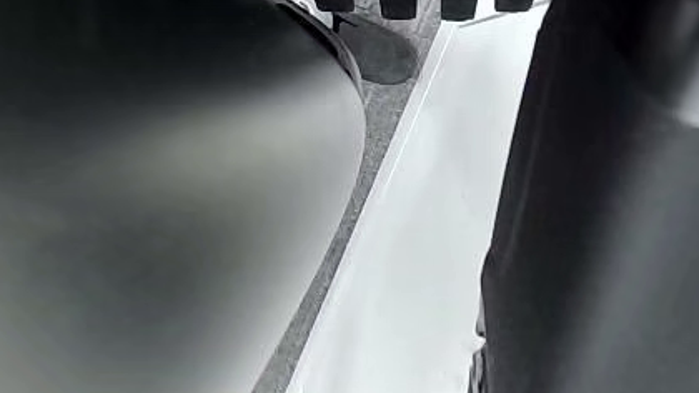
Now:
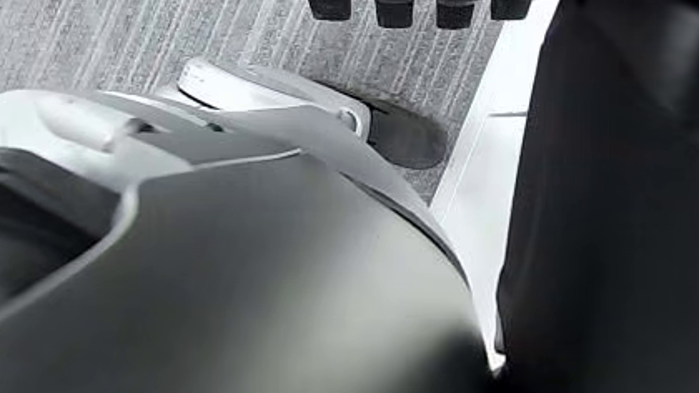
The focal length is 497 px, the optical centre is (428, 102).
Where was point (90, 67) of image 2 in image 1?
out of view
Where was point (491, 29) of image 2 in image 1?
out of view
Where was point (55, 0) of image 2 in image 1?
out of view
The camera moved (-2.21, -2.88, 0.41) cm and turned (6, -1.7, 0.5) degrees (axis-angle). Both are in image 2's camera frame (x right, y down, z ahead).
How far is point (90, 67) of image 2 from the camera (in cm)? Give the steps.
In image 1: out of view, so can't triangulate
Depth by eye: about 57.1 cm
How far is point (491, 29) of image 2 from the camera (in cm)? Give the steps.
In image 1: out of view, so can't triangulate
Depth by eye: about 62.8 cm
